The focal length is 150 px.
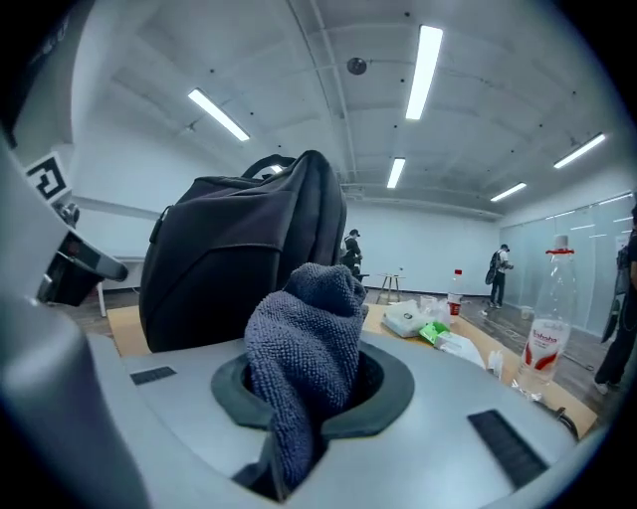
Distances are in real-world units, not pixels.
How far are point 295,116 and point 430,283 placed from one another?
5387 mm

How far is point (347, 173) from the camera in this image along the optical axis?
3985 millimetres

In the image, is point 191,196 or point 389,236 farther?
point 389,236

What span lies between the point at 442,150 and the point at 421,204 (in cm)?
168.4

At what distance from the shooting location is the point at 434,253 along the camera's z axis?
3833 mm

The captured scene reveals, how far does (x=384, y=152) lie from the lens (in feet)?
10.133

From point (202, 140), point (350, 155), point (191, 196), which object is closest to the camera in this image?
point (191, 196)

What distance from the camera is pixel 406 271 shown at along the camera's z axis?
4.000 metres

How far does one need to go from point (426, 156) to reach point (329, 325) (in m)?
4.579

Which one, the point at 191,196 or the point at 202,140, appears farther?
the point at 202,140

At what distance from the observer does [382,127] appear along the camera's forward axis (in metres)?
2.381

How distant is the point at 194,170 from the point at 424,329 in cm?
413.4

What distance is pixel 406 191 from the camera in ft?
13.327

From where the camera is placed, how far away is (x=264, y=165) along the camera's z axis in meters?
0.287

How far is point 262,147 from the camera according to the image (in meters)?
3.013

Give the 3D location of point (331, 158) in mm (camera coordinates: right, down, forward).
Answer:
(419, -2419, 3495)

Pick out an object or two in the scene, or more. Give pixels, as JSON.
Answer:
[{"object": "cloth", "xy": [304, 343]}]

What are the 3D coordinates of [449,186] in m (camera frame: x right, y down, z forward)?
(4.119, -2.040, 3.514)
